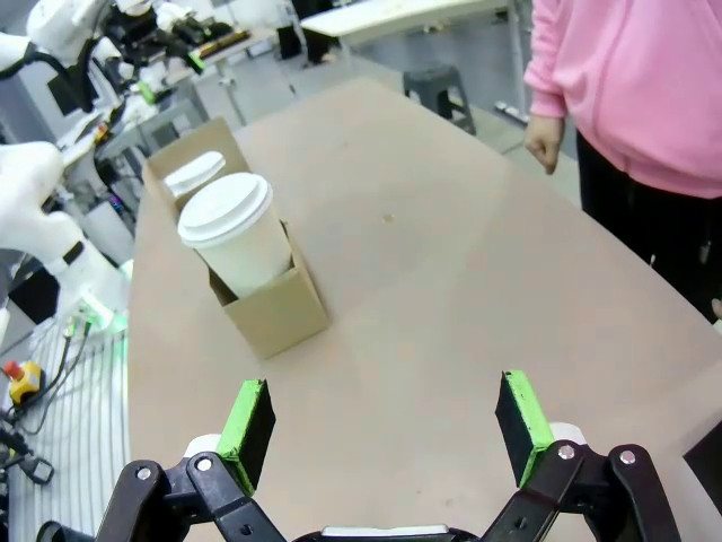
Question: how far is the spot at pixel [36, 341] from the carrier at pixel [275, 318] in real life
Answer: Approximately 35 inches

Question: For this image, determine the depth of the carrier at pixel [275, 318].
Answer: Approximately 16 inches

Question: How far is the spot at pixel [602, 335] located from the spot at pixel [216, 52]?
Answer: Approximately 85 inches

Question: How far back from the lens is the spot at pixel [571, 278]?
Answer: Approximately 15 inches

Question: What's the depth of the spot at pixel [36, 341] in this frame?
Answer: Approximately 33 inches

